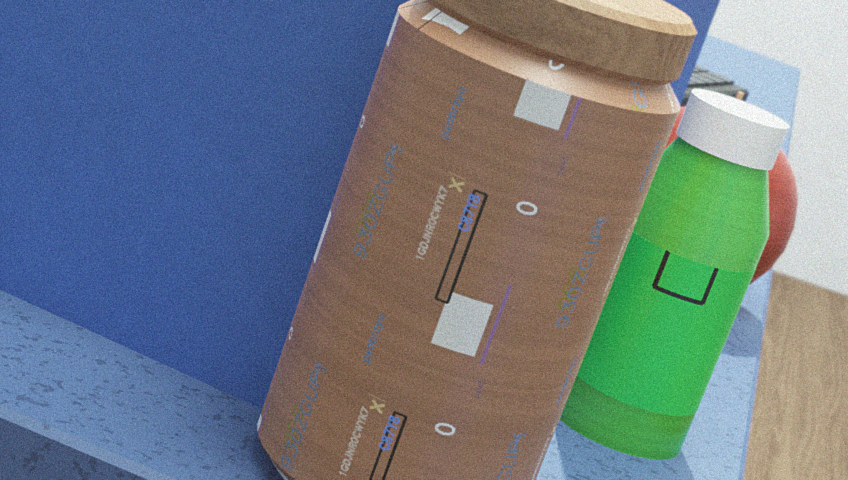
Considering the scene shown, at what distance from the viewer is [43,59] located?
490mm

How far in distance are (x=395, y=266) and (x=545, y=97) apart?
2.07 inches

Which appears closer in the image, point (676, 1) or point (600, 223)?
point (600, 223)

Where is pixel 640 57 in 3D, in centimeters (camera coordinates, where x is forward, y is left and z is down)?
(41.1, -4.8, -4.1)

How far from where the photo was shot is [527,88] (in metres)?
0.405

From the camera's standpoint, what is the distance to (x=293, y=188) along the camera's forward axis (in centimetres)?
47.6

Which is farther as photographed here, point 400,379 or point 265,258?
point 265,258

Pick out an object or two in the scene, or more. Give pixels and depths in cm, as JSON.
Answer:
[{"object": "bottle", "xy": [679, 281], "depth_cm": 53.4}]

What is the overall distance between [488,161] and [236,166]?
0.094 metres

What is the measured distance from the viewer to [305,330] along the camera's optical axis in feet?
1.452

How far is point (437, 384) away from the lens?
42.4cm

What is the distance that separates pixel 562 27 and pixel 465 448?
10.1 cm

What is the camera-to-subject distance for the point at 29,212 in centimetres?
50.0

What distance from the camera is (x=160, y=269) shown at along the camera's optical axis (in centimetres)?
49.1

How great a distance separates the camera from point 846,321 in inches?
131.75

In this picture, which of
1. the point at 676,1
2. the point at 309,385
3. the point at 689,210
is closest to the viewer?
the point at 309,385

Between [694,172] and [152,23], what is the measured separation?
0.162 metres

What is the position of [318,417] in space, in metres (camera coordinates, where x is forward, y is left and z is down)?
(0.436, 0.025, 0.042)
